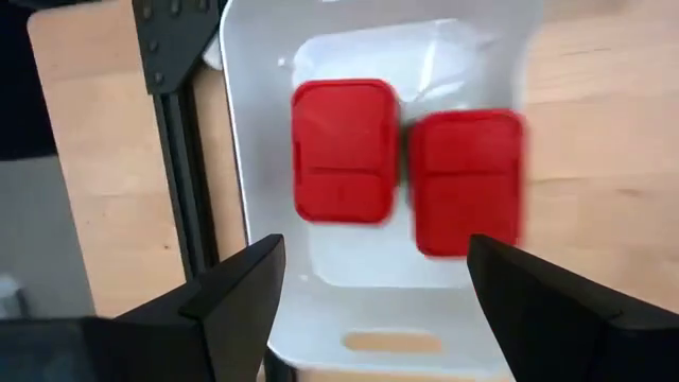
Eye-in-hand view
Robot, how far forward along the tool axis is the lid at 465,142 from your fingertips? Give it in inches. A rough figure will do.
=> 2
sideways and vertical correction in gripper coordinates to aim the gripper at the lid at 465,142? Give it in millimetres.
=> right 42, up 26
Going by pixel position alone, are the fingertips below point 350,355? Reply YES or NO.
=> NO
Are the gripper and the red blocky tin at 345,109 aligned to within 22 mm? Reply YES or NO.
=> NO
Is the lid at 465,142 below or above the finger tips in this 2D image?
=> above
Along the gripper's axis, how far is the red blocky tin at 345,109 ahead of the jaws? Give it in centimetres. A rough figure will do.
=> 6
